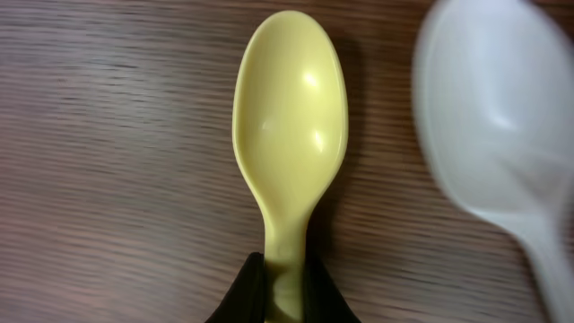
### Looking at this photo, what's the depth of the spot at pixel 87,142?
~4.2 inches.

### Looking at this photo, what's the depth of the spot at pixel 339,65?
~3.2 inches.

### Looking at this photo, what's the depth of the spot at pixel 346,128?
~3.2 inches.

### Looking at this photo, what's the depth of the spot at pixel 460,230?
~3.5 inches.

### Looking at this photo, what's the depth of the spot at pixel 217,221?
~4.0 inches.

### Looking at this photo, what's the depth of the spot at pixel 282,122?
~3.4 inches.

